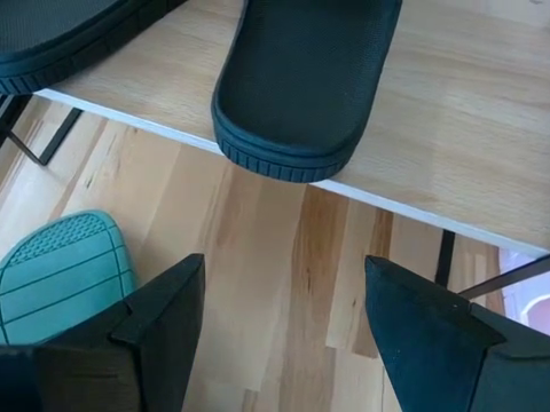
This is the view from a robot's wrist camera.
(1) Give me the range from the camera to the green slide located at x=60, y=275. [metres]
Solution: About 0.293 m.
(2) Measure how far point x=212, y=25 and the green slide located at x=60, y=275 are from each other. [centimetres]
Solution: About 22.8 cm.
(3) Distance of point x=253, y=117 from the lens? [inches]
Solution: About 7.8 in.
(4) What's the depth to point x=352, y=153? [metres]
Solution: About 0.205 m.
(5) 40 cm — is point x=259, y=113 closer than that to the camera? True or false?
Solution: True.
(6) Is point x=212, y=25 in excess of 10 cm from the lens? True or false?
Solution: True.
